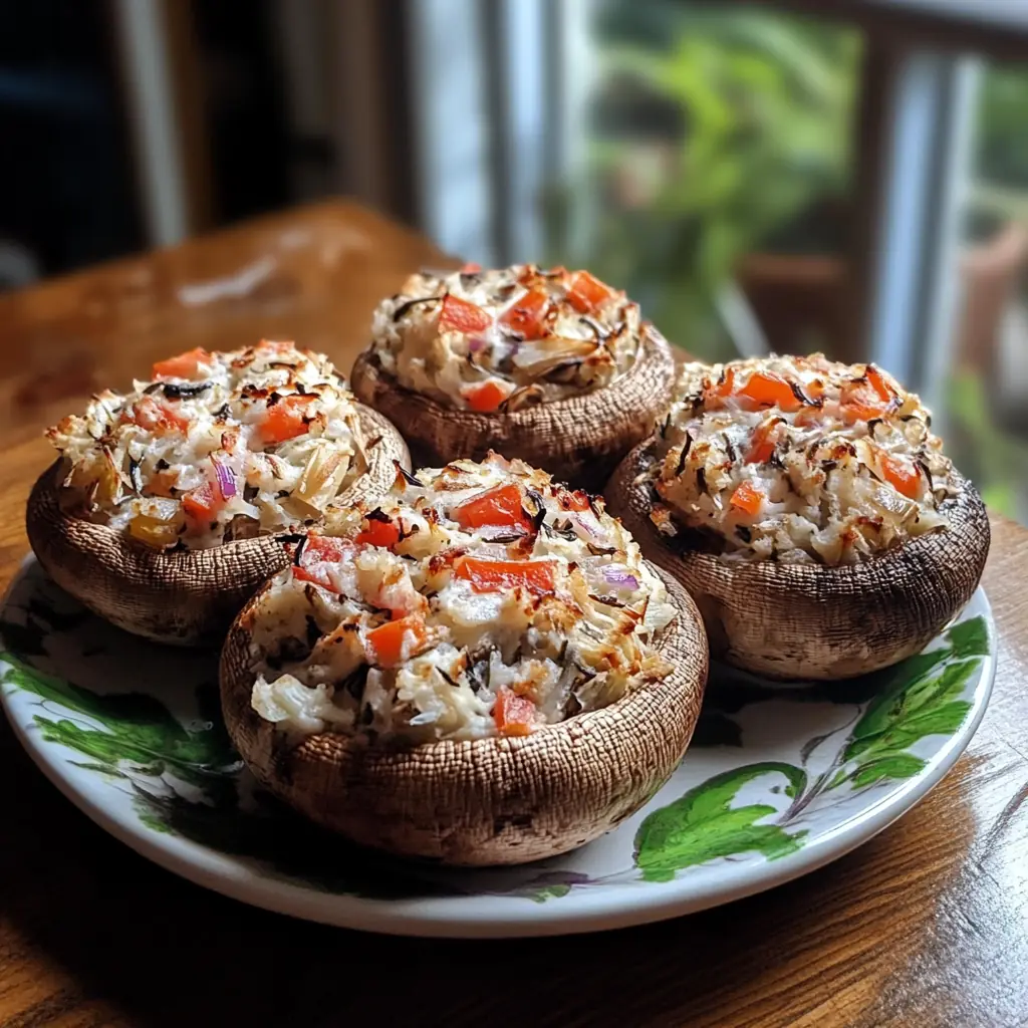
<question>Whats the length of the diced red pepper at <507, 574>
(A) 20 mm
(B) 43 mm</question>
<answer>A</answer>
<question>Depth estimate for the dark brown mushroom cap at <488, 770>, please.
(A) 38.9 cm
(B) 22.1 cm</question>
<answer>A</answer>
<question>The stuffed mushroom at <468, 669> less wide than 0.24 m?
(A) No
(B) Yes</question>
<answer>B</answer>
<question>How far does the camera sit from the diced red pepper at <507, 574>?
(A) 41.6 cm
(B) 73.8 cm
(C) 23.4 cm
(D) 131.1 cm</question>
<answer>A</answer>
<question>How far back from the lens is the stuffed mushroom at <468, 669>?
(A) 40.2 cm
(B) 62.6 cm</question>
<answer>A</answer>
